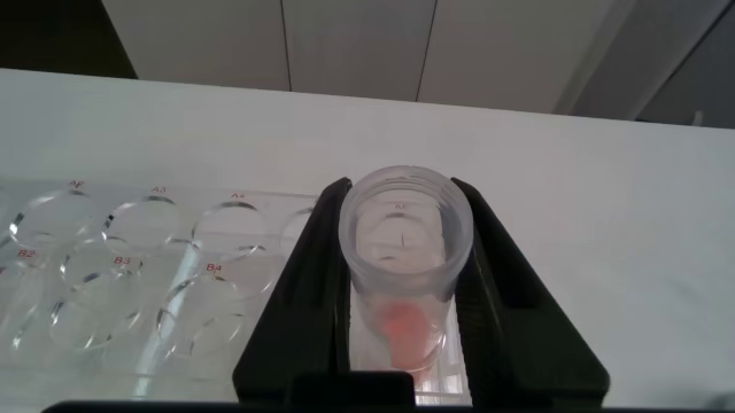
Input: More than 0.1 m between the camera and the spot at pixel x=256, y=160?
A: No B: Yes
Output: B
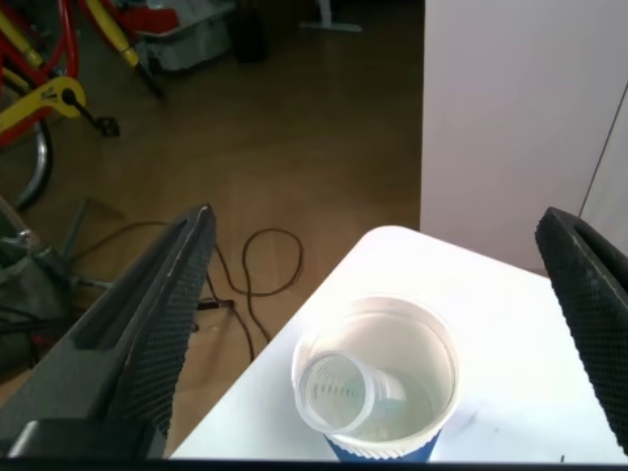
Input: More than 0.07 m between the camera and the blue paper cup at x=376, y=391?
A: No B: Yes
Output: B
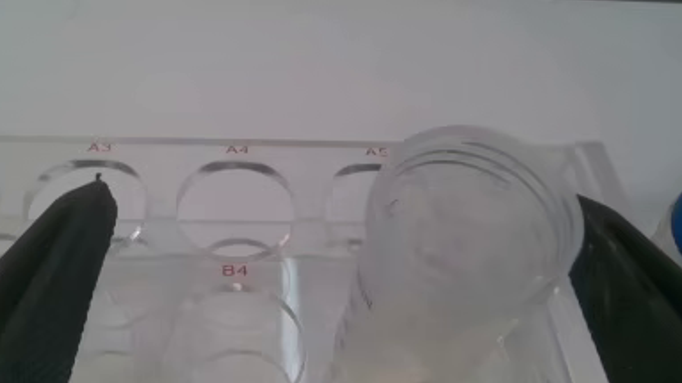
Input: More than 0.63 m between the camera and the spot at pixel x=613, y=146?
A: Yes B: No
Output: B
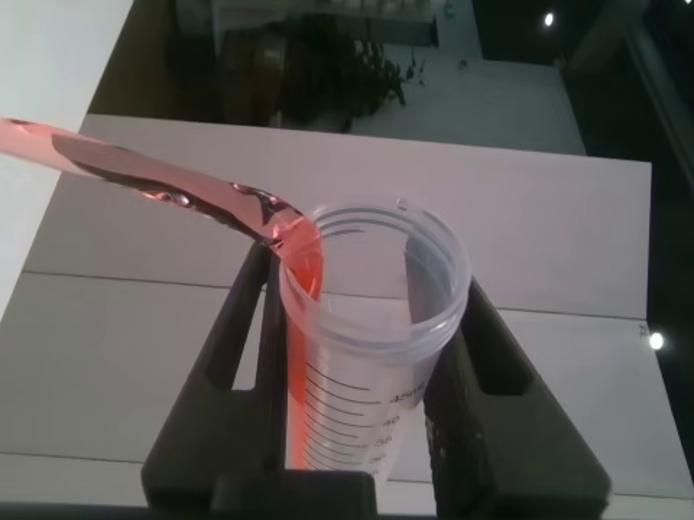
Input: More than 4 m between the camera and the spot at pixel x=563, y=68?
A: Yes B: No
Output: A
